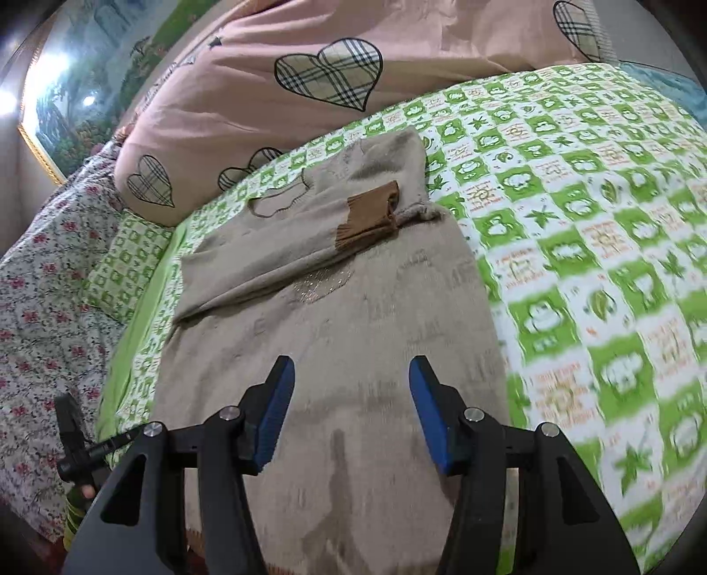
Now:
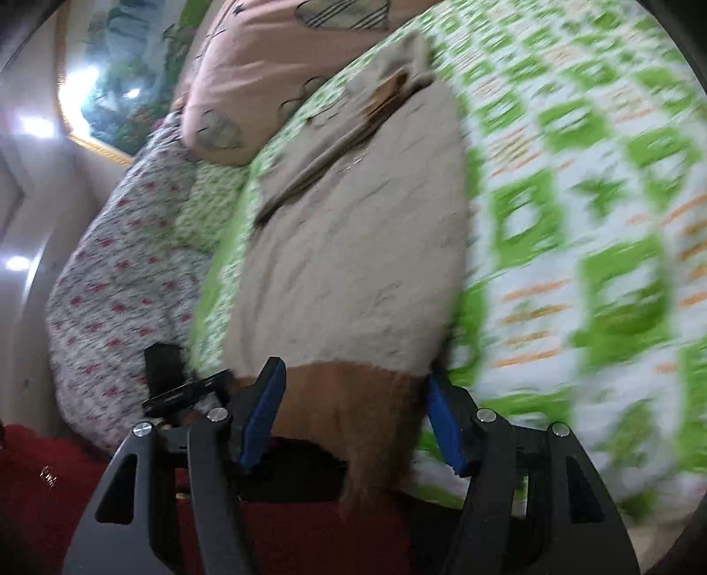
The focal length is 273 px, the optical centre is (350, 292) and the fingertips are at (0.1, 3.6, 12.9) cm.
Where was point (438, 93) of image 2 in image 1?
[439, 236]
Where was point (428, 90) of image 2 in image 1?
[424, 229]
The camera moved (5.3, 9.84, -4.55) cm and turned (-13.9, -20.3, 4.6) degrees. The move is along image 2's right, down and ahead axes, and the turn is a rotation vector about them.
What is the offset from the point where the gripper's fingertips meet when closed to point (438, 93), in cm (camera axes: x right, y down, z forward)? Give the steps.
Match in image 1: (439, 236)
Lens distortion: too large to triangulate
Depth by eye ~ 19.8 cm
Right of the camera ~ 8.4 cm
Down from the camera ~ -19.0 cm
From the fingertips = (right, down, depth) - fingertips = (8.4, -19.0, 19.8) - (0.1, 3.6, 12.9) = (8.3, -22.6, 6.9) cm
If I closed now, would that point be between the fingertips? no
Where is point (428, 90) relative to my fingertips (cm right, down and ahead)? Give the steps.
Match in image 1: (424, 229)
Lens distortion: too large to triangulate
Depth by eye ~ 21.4 cm
Right of the camera ~ 8.0 cm
Down from the camera ~ -20.6 cm
From the fingertips = (right, down, depth) - fingertips = (8.0, -20.6, 21.4) - (0.1, 3.6, 12.9) = (7.9, -24.2, 8.5) cm
If I closed now, would that point be between the fingertips? no
